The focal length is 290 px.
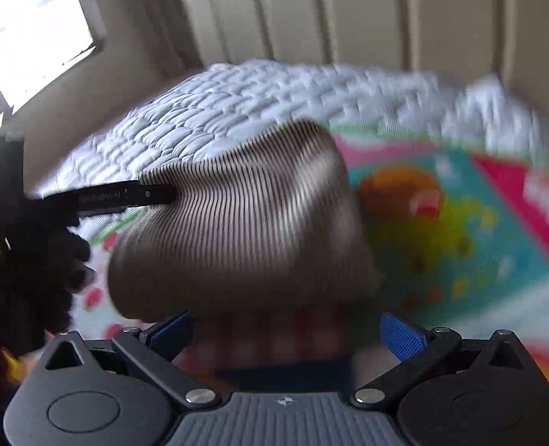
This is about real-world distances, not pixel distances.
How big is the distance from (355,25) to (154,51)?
1.385 metres

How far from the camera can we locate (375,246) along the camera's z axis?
0.242 metres

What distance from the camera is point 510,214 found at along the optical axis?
8.42 inches

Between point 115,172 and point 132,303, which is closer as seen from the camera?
point 132,303

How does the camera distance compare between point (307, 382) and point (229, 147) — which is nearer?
point (307, 382)

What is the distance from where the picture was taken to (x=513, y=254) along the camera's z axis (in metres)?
0.187

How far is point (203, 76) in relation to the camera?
0.780 metres

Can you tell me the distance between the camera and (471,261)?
0.201m

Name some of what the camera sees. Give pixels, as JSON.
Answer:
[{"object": "bright window", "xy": [24, 49]}, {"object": "garment", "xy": [243, 222]}]

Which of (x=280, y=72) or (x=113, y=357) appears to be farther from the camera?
(x=280, y=72)

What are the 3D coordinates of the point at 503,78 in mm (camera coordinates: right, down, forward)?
(395, -266, 334)

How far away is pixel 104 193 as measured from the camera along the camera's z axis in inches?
7.88

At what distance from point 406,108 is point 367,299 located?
0.344 meters

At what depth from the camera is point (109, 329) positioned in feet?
0.795

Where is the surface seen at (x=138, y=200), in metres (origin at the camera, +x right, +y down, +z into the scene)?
(-0.110, -0.020, 0.215)

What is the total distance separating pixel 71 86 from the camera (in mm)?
1146

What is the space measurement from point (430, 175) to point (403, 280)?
138 millimetres

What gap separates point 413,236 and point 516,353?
7.43 inches
